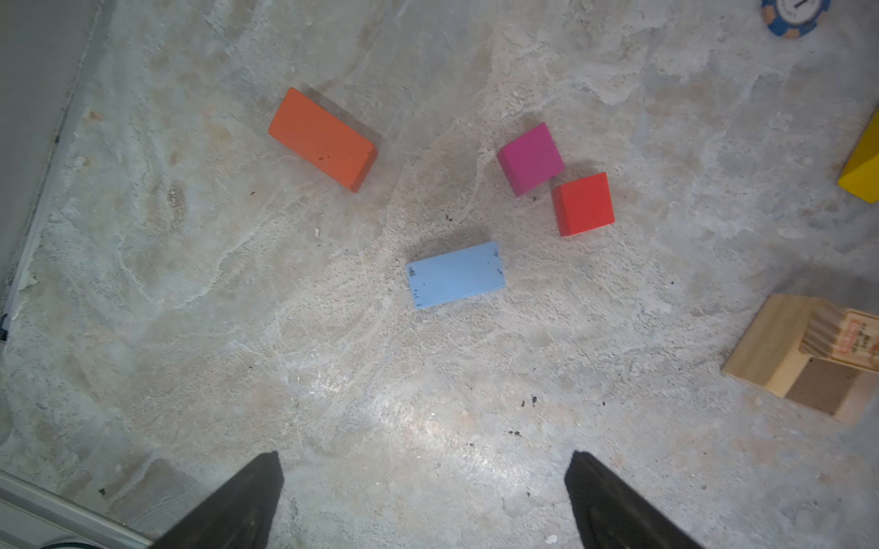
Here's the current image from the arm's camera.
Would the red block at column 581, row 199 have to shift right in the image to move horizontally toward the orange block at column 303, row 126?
No
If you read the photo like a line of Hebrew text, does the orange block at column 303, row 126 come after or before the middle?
After
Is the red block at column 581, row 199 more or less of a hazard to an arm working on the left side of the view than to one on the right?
Less
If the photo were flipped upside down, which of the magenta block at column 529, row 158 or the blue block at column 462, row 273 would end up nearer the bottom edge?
The magenta block
